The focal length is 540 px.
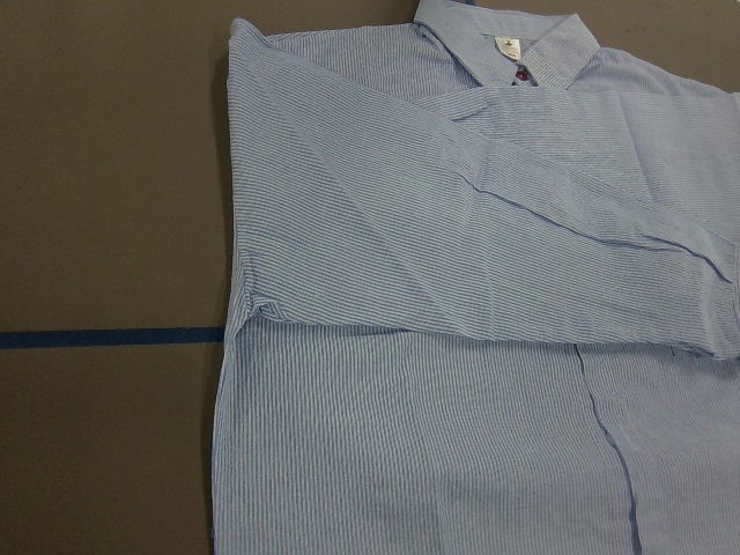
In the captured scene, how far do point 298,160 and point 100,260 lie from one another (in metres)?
0.152

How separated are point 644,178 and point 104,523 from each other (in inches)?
19.29

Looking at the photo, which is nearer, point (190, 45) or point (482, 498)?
point (482, 498)

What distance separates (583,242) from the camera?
437 mm

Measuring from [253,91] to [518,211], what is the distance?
22.7 cm

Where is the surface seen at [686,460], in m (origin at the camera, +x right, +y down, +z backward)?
(0.224, 0.128, -0.381)

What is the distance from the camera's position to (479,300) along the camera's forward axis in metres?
0.390

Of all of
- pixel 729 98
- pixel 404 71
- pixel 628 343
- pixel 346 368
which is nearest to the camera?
pixel 346 368

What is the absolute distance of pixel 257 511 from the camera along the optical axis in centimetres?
30.3

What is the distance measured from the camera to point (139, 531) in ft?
0.945

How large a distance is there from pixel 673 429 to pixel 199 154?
0.395 m

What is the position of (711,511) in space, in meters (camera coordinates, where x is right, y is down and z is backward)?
(0.237, 0.161, -0.371)

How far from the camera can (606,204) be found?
1.501 ft

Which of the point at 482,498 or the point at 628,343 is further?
the point at 628,343

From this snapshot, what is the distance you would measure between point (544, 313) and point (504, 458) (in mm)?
112

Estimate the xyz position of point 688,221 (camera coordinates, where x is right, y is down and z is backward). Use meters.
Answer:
(0.279, -0.052, -0.471)

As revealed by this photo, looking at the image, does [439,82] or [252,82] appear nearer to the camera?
[252,82]

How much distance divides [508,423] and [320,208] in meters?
0.198

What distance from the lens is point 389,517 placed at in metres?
0.318

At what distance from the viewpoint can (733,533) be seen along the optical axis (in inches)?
14.57

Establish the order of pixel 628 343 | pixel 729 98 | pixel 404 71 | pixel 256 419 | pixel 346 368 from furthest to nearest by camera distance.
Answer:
pixel 729 98 > pixel 404 71 > pixel 628 343 > pixel 346 368 > pixel 256 419

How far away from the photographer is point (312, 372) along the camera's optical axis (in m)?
0.341

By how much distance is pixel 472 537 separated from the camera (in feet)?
1.070
